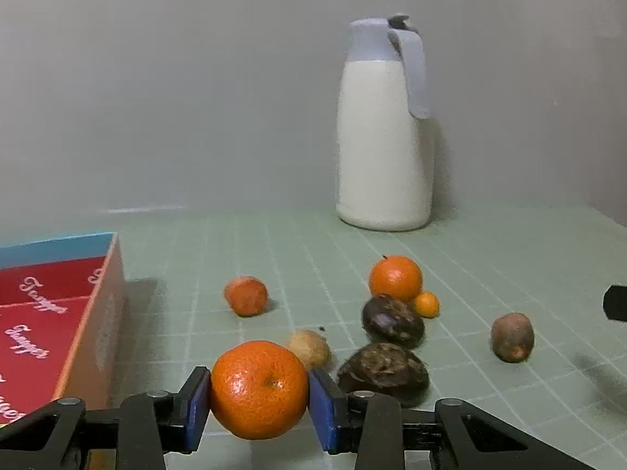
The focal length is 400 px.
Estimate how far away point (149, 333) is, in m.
0.291
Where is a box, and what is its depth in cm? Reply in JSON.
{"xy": [4, 331], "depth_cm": 28.5}
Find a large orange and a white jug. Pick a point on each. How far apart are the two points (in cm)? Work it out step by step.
Large orange: at (259, 392), depth: about 12.9 cm
White jug: at (384, 127), depth: about 43.0 cm
Gap in the image plane: about 26.0 cm
Depth gap = 43.0 - 12.9 = 30.1 cm
Distance = sqrt(gap in the image plane^2 + depth gap^2) = sqrt(26.0^2 + 30.1^2) = 39.8 cm
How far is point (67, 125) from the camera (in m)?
0.539
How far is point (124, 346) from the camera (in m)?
0.276
